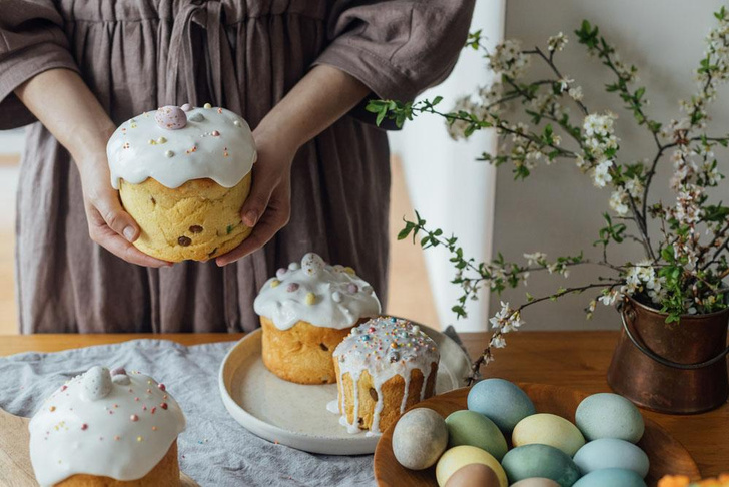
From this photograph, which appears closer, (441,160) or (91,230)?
(91,230)

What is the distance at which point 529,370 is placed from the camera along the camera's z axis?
1257 millimetres

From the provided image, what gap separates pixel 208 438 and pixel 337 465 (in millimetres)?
188

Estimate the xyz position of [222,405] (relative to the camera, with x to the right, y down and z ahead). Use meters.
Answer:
(-0.21, 0.24, 1.14)

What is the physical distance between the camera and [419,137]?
11.9ft

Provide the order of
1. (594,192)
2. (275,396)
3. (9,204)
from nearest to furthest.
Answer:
1. (275,396)
2. (594,192)
3. (9,204)

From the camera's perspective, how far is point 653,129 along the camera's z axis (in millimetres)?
1293

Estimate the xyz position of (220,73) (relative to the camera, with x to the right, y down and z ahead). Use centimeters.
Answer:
(-23, -27, 123)

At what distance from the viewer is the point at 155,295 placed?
4.51ft

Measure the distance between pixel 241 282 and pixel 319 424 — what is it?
0.34m

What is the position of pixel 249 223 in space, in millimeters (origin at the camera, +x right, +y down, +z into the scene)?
(-151, -26, 1020)

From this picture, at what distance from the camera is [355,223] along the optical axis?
140 centimetres

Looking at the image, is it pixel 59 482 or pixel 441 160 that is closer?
pixel 59 482

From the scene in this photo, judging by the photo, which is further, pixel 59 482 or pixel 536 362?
pixel 536 362

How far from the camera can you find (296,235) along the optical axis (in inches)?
52.7

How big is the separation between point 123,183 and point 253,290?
41cm

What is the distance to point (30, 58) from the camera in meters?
1.18

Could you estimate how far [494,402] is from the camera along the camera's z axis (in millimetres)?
941

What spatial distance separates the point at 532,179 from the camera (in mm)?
1397

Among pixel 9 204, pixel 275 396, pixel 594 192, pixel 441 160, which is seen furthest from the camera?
pixel 9 204

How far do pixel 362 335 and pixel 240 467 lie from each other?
247 millimetres

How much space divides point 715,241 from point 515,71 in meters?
0.43

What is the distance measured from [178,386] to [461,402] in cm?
45
